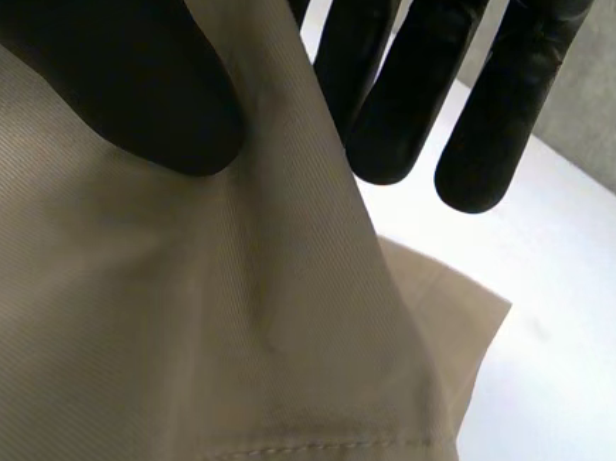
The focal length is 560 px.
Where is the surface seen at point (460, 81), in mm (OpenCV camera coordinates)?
(181, -177, 654)

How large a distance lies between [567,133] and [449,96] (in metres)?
0.132

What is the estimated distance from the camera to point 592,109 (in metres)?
0.573

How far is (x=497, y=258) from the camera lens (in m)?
0.343

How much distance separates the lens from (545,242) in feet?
1.277

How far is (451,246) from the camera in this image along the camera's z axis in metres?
0.330

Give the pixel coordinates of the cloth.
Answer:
[276, 286]

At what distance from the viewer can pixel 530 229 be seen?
396mm

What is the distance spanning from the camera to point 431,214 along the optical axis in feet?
1.150

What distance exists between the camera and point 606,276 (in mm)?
390

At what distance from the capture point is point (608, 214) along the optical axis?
50.5 centimetres

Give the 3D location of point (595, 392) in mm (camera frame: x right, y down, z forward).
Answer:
(140, 79, 277)
